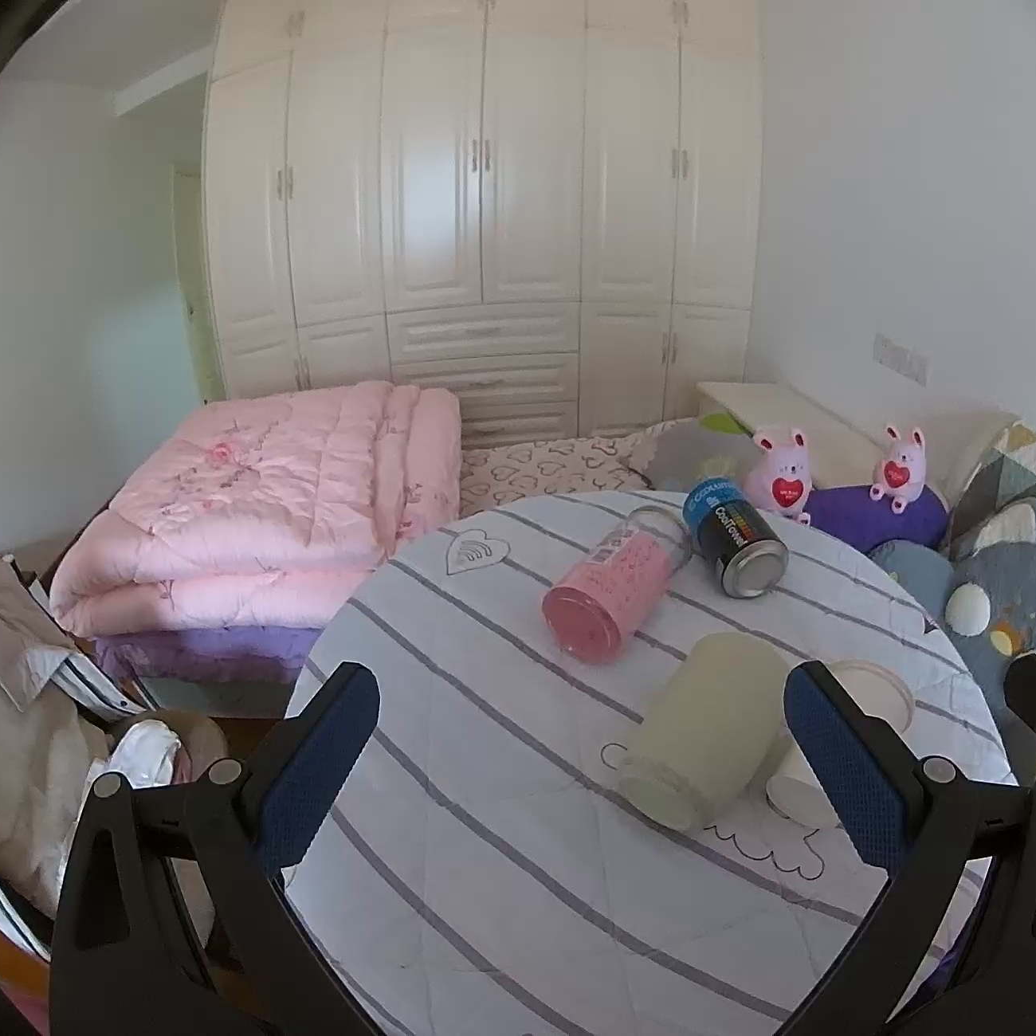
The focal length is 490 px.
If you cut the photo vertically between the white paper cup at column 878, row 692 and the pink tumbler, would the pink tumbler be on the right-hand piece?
No
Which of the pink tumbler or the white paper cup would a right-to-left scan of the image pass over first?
The white paper cup
